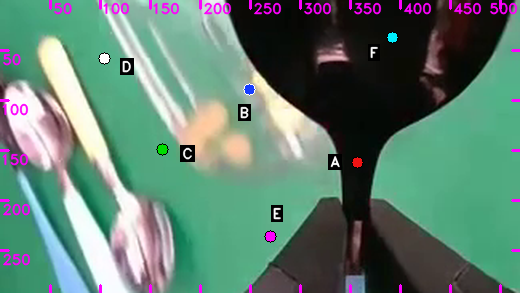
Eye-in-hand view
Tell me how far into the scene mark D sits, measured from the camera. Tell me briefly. About 361 millimetres.
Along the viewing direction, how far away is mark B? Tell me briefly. Mark B sits about 320 millimetres away.
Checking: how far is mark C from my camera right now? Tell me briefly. Estimated at 335 millimetres.
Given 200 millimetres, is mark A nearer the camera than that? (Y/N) Y
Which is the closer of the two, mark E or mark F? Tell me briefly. Mark F is closer to the camera.
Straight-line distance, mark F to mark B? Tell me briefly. Straight line: 232 millimetres.
